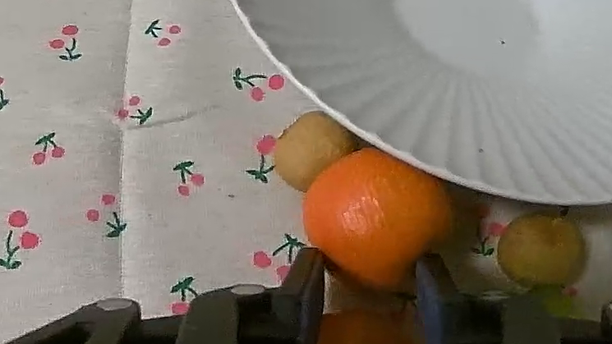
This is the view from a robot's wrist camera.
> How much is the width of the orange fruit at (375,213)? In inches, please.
~1.4 inches
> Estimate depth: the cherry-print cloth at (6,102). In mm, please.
~180 millimetres
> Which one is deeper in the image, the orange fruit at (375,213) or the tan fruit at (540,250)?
the tan fruit
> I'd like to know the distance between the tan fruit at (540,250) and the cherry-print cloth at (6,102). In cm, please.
~17.9 centimetres
